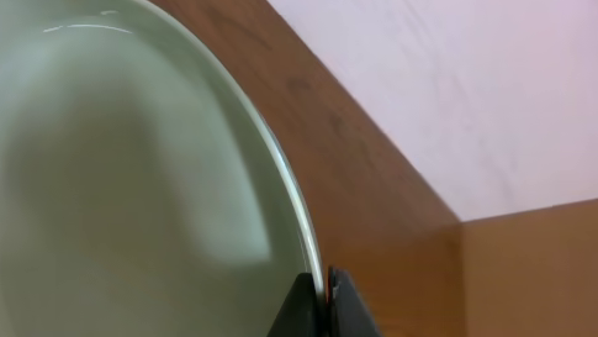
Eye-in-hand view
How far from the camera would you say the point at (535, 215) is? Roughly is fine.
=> 80 centimeters.
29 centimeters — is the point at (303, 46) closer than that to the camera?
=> No.
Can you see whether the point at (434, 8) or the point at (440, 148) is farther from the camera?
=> The point at (440, 148) is deeper.
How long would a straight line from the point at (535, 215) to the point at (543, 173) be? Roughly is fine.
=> roughly 12 centimeters
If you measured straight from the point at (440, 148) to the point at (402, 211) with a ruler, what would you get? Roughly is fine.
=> approx 14 centimeters
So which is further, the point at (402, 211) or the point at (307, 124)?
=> The point at (402, 211), I'd say.
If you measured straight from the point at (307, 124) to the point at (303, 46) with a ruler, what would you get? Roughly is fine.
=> Roughly 13 centimeters.
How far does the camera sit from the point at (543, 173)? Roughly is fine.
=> The camera is 71 centimeters from the point at (543, 173).
